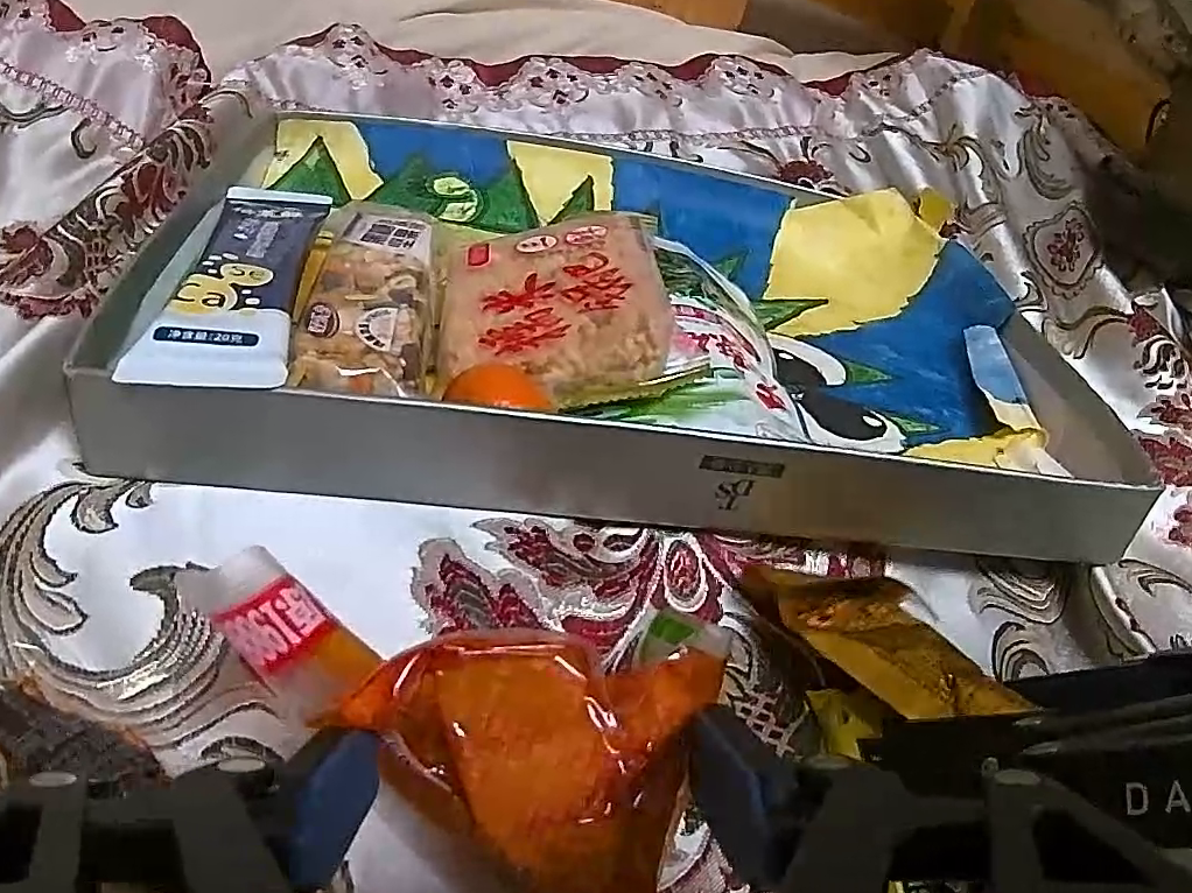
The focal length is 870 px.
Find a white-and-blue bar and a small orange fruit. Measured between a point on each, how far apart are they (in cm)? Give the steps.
White-and-blue bar: pixel (229, 292), depth ≈ 23.4 cm
Small orange fruit: pixel (493, 387), depth ≈ 23.2 cm
Offset across the image ≈ 8.3 cm
Depth offset = 23.4 − 23.2 = 0.2 cm
Total distance = √(offset across the image² + depth offset²) = √(8.3² + 0.2²) = 8.3 cm
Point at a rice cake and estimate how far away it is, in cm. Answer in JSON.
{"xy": [558, 309], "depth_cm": 26.6}
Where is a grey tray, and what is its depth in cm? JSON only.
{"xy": [598, 484], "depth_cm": 23.2}
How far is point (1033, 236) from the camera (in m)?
0.47
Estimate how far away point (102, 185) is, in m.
0.30
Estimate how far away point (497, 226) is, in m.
0.39
